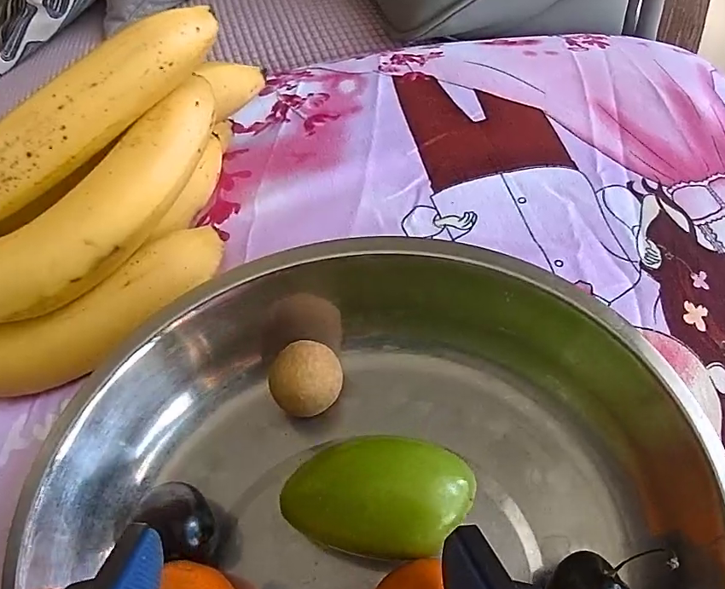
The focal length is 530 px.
**Question:** quick q: point 678,216 under 0.6 m from the cam?
**Answer:** yep

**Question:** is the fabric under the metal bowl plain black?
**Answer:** no, it's pink and white with printed cartoon figures

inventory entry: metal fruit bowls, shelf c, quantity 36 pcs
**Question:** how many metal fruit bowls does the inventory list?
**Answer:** the inventory lists 36 pcs of metal fruit bowls.

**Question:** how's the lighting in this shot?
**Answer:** bright, with shiny reflections on the metal

**Question:** With the steel bowl at 706,441 as zero, what's the depth of point 668,337? In m, please. Answer in a sentence.
**Answer:** The gap is 0.052 m.

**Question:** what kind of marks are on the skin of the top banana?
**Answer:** it has small dark brown specks scattered over its yellow skin.

